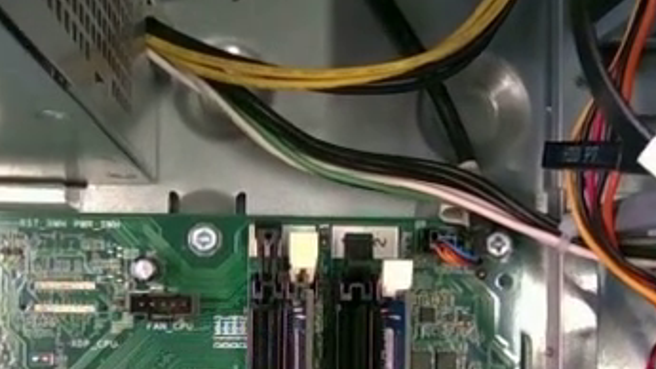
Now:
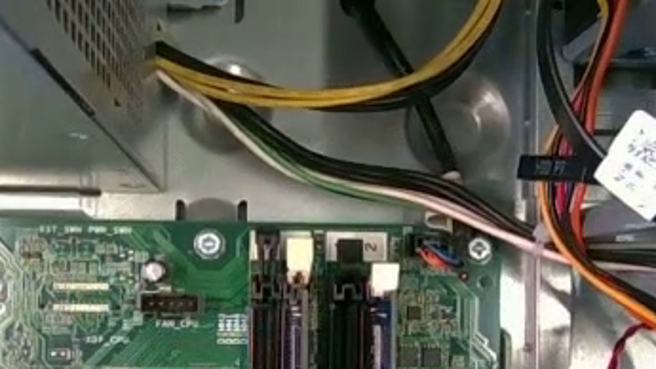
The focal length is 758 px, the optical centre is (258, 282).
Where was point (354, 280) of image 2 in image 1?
[363, 279]
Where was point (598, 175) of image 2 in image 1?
[642, 160]
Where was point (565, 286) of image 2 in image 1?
[591, 285]
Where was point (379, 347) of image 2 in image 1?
[391, 351]
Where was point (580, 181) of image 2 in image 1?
[615, 169]
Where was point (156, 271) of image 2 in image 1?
[147, 268]
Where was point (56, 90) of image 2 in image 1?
[18, 52]
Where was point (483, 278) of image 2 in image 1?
[503, 276]
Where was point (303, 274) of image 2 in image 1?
[307, 272]
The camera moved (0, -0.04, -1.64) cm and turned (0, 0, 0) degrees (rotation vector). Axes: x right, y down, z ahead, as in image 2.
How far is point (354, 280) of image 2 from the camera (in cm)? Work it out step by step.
In image 1: (363, 279)
Lens distortion: small
Corrected for the turn = (363, 279) rotated by (0, 0, 0) degrees = (363, 279)
Parallax in x = 363 - 354 = 9 px, too small to triangulate
Estimated depth ~ 19.2 cm
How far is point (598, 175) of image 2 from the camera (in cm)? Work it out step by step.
In image 1: (642, 160)
Lens distortion: small
Corrected for the turn = (642, 160) rotated by (0, 0, 0) degrees = (642, 160)
Parallax in x = 642 - 598 = 44 px
Pixels from centre = 642 - 258 = 384 px
Depth = (focal length * move right - pixels from centre * move ahead) / parallax = (758 * 0 - 384 * (-1.64)) / 44 = (0 - (-629.76)) / 44 = 629.76 / 44 = 14.3 cm
